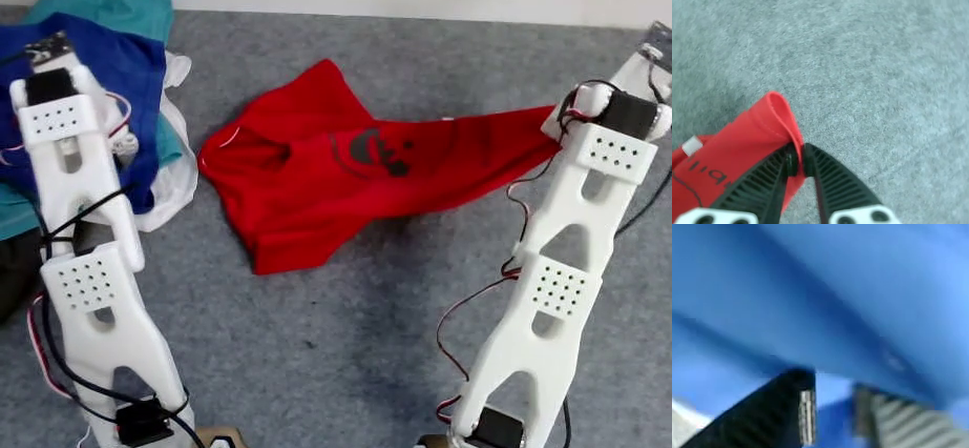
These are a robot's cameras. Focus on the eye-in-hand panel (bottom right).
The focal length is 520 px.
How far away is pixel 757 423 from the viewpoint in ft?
0.349

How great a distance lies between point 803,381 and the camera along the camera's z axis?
12.3cm

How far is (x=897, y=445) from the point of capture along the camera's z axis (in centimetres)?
9.7

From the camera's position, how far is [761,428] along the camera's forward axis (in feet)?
0.345

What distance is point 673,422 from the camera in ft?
0.562

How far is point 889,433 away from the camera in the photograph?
3.93 inches
